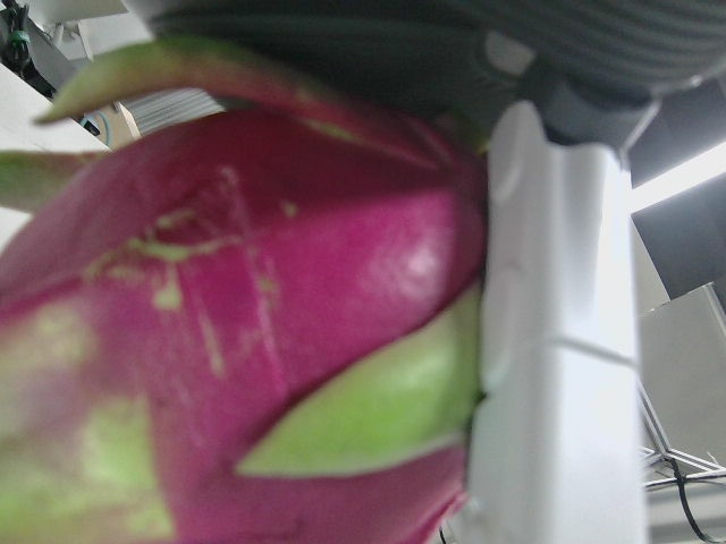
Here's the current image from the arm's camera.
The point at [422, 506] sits 7.6 centimeters from the camera.
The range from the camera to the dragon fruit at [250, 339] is 6.6 centimeters.
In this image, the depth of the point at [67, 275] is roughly 6.5 centimeters.
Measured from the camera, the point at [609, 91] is 6.7 centimeters away.
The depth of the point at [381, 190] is 7.1 centimeters.
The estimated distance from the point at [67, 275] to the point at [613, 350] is 6.7 centimeters.
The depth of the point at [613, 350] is 6.2 centimeters.
